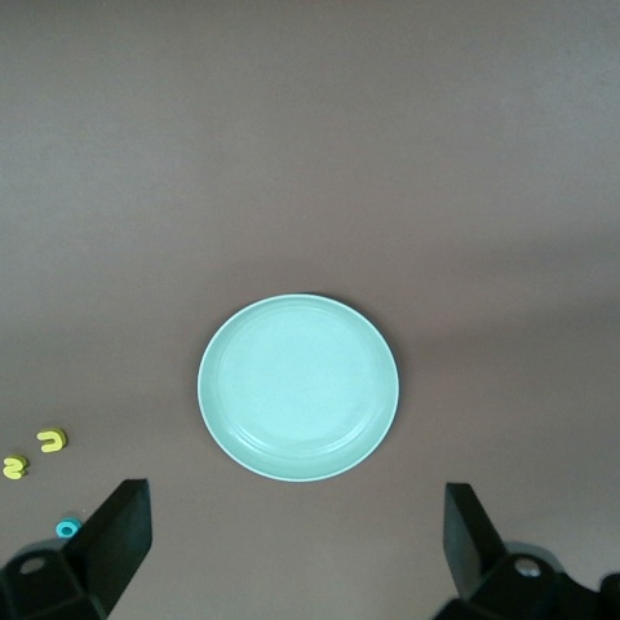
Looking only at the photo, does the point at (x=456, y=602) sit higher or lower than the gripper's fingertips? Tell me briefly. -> In the photo, the point at (x=456, y=602) appears lower than the gripper's fingertips.
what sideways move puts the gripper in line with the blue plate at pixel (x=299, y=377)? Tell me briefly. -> For the blue plate: 2.3cm left.
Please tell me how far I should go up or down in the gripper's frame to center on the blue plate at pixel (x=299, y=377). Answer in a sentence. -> It's 4.8cm down.
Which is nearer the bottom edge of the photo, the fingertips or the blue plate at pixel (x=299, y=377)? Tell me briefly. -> The fingertips are nearer the bottom of the photo than the blue plate at pixel (x=299, y=377).
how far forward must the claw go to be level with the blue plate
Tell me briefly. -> Approx. 34.6cm.
